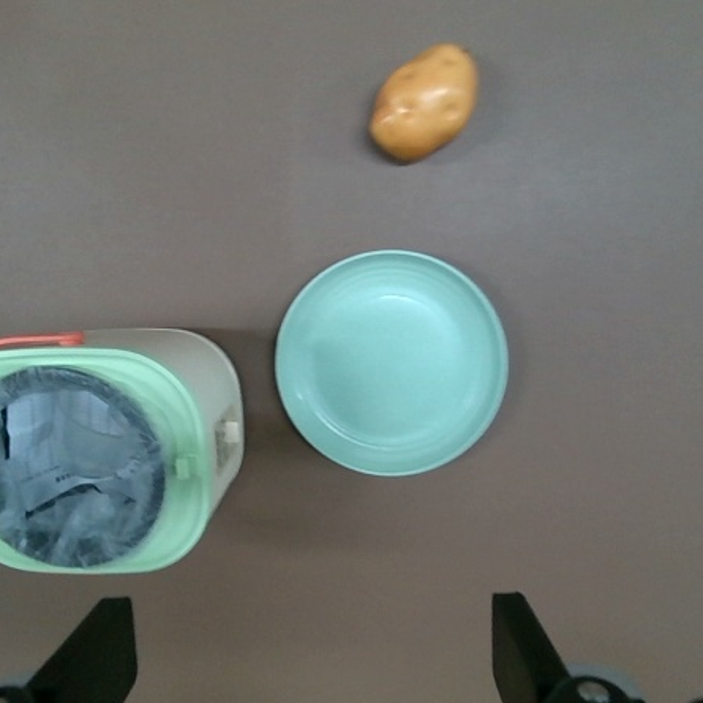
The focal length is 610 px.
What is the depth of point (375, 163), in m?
0.516
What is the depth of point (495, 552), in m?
0.583
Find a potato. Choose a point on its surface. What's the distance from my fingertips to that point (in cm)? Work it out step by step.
Where the fingertips would meet: pixel (319, 589), depth ≈ 15.5 cm
Potato: pixel (425, 101), depth ≈ 45.6 cm
Forward = object depth − fingertip depth = 45.6 − 15.5 = 30.1 cm
Right of the fingertips ≈ 6.1 cm
Down from the fingertips ≈ -26.3 cm
Straight-line distance = √(forward² + right² + down²) = √(30.1² + 6.1² + (-26.3)²) = 40.4 cm
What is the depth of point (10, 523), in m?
0.400
